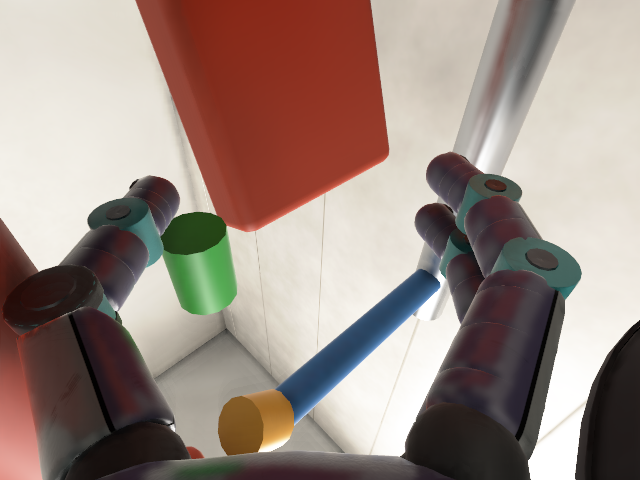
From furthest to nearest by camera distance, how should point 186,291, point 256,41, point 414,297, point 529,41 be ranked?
point 414,297
point 529,41
point 256,41
point 186,291

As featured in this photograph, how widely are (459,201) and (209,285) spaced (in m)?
0.096

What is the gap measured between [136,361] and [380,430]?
4.219 ft

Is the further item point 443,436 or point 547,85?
point 547,85

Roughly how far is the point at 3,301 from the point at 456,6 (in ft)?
1.770

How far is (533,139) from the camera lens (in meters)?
0.451

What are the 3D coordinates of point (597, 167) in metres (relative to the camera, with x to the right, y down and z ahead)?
(0.331, -0.086, 0.417)

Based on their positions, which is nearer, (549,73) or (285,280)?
(549,73)

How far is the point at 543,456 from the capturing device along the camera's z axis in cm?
69.5

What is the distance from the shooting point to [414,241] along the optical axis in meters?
0.677

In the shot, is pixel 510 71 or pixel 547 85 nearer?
pixel 510 71

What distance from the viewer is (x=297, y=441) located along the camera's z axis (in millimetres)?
1553

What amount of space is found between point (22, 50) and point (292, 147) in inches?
39.49

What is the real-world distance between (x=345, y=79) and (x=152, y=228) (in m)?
0.201

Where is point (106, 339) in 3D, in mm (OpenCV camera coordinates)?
(-41, 19, 66)

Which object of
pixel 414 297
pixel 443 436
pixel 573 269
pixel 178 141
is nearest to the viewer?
pixel 443 436

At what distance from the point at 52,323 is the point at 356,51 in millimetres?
254

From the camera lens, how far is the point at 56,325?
0.066 meters

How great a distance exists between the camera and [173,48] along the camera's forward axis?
0.180 meters

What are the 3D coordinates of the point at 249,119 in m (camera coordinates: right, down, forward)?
(-0.042, -0.071, 0.206)

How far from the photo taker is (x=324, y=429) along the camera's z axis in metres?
1.579

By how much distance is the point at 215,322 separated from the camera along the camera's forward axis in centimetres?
188.6

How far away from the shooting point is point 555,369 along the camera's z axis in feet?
1.918
